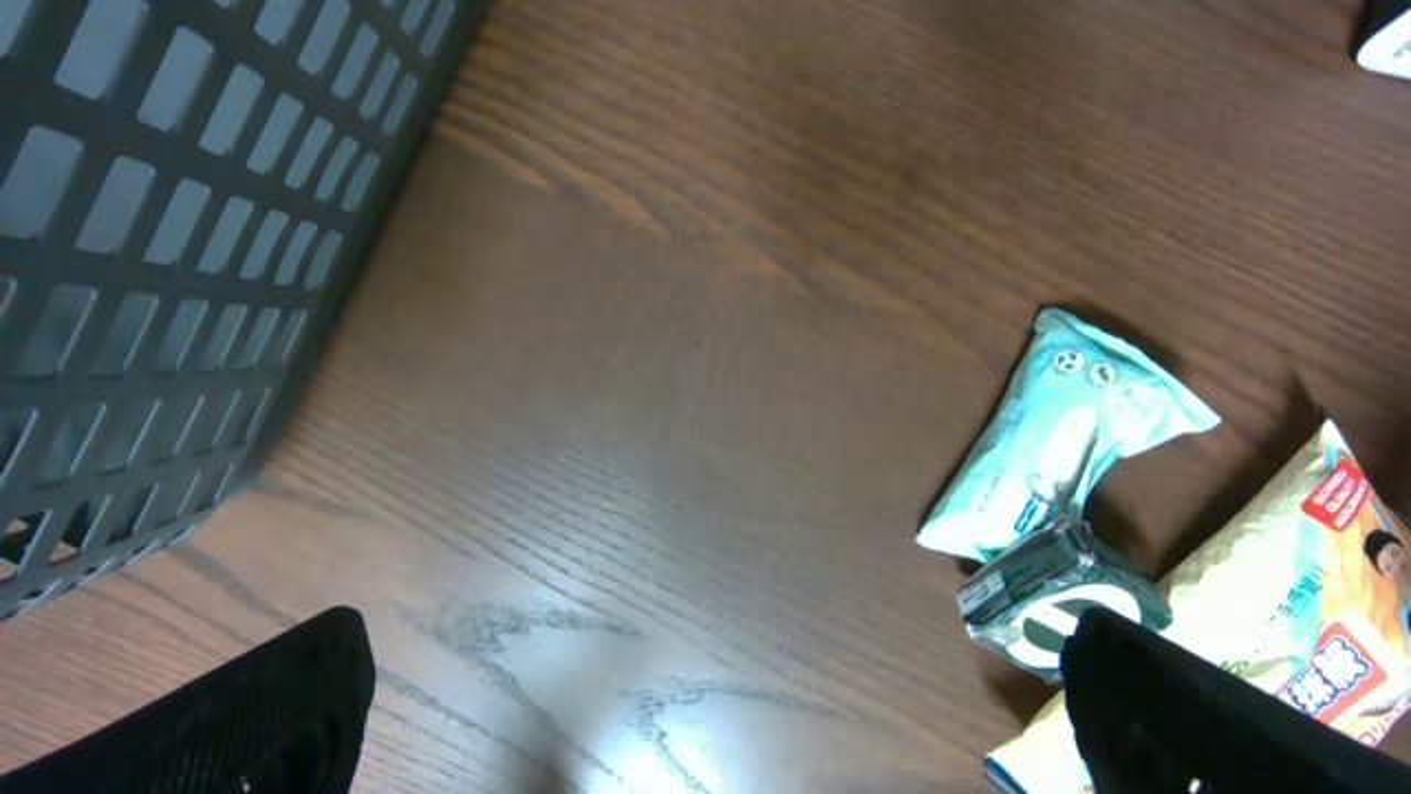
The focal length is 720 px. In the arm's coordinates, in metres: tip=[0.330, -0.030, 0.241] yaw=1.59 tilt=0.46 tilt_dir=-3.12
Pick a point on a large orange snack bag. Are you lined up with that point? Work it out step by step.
Large orange snack bag: at (1286, 594)
Going straight down, the gripper lands at: (707, 472)
Offset right in the image: about 0.237 m
Offset up in the image: about -0.044 m
Image right, in the arm's axes = (cos(yaw), sin(yaw)) = (cos(1.59), sin(1.59)) = (-0.019, 1.000)
Image up, in the arm's axes = (-sin(yaw), cos(yaw)) = (-1.000, -0.019)
Move = offset right * image right + offset up * image up = 0.237 * (-0.019, 1.000) + (-0.044) * (-1.000, -0.019) = (0.039, 0.238) m
Goal = tip + move = (0.330, -0.030) + (0.039, 0.238) = (0.369, 0.208) m
Distance to move = sqrt(0.039^2 + 0.238^2) = 0.241 m
Lined up (within 0.02 m)? 0.241 >= 0.02, so no
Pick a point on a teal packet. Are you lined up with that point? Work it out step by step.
Teal packet: at (1094, 406)
Going straight down, the gripper lands at: (707, 472)
Offset right in the image: about 0.169 m
Offset up in the image: about 0.033 m
Image right, in the arm's axes = (cos(yaw), sin(yaw)) = (cos(1.59), sin(1.59)) = (-0.019, 1.000)
Image up, in the arm's axes = (-sin(yaw), cos(yaw)) = (-1.000, -0.019)
Move = offset right * image right + offset up * image up = 0.169 * (-0.019, 1.000) + 0.033 * (-1.000, -0.019) = (-0.036, 0.168) m
Goal = tip + move = (0.330, -0.030) + (-0.036, 0.168) = (0.294, 0.138) m
Distance to move = sqrt((-0.036)^2 + 0.168^2) = 0.172 m
Lined up (within 0.02 m)? 0.172 >= 0.02, so no
